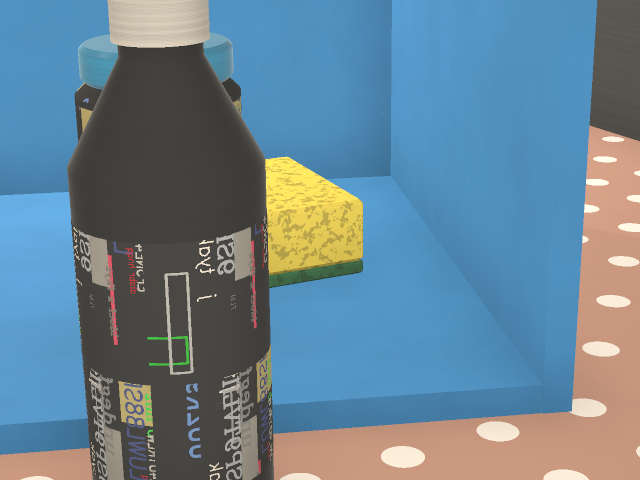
checking depth order, point [250, 402] or point [216, 11] nearer the camera? Reply in plain English.
That would be point [250, 402].

How much extra distance from the camera does point [84, 455] have compared with the bottle at [171, 261]? [m] No need to be exact. Reply in plain English.
0.08 metres farther.

Work out how far point [64, 240] is from the camera's viewpoint. [m] No need to be exact. Reply in plain English.
It's roughly 0.63 metres from the lens.

